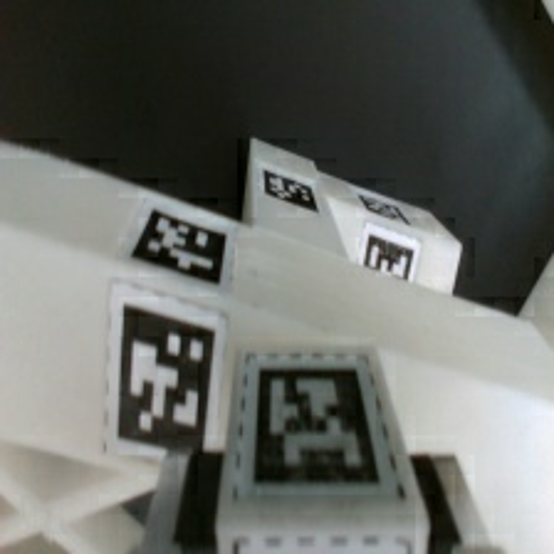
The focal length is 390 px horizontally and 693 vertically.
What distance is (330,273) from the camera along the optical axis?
125 millimetres

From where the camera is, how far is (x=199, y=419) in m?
0.107

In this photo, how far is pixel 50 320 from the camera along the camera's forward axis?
3.91 inches

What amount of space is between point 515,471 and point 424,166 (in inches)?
3.79

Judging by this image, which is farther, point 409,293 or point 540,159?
point 540,159

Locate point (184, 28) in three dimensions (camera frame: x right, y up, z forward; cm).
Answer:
(-4.4, 6.2, 17.7)

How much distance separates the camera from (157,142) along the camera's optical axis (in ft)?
0.616

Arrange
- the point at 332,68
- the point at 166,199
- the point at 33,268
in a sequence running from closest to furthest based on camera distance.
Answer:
1. the point at 33,268
2. the point at 166,199
3. the point at 332,68

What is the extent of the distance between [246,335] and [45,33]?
0.139 meters

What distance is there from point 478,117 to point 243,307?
5.51 inches

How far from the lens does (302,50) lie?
17.5 cm

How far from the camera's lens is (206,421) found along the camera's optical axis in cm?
10.8

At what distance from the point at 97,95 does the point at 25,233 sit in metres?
0.099

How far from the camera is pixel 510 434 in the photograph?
113 mm

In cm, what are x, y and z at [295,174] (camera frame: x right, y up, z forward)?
(0.7, 2.5, 18.0)

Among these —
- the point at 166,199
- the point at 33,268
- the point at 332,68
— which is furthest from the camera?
the point at 332,68

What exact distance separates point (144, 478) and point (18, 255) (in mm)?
47

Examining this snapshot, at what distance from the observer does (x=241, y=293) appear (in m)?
0.104

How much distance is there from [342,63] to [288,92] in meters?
0.026

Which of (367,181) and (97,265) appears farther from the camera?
(367,181)

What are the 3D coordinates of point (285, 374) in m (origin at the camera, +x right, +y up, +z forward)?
(0.001, -0.012, 0.081)

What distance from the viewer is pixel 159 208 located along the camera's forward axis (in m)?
0.123

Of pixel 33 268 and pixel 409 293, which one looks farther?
pixel 409 293
